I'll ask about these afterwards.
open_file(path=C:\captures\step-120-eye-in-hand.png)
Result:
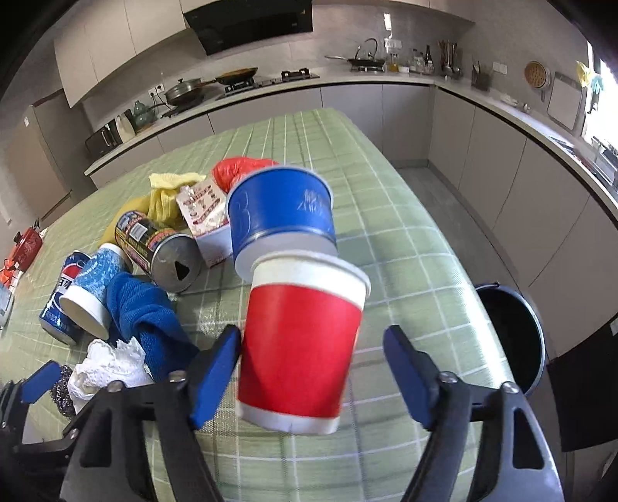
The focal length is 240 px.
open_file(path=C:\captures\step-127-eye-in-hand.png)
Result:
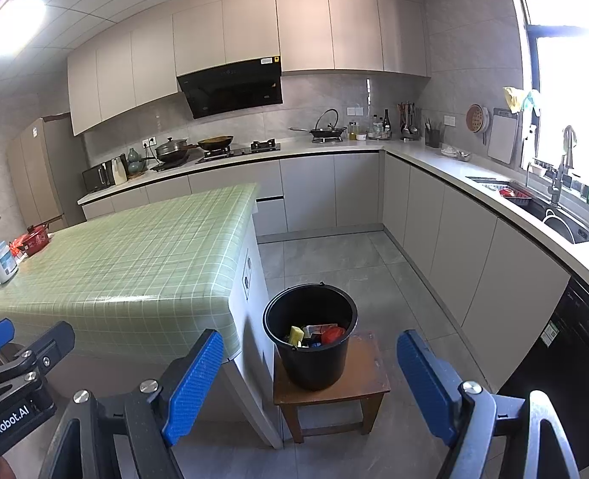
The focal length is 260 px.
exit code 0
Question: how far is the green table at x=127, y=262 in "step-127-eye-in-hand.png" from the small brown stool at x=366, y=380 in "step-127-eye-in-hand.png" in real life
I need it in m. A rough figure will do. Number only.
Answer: 0.75

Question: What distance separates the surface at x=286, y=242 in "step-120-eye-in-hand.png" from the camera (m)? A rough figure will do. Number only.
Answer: 0.13

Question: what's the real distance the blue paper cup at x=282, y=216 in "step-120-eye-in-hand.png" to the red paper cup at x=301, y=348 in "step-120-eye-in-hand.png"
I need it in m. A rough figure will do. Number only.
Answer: 0.07

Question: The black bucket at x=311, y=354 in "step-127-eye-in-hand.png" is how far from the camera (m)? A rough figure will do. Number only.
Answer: 0.55

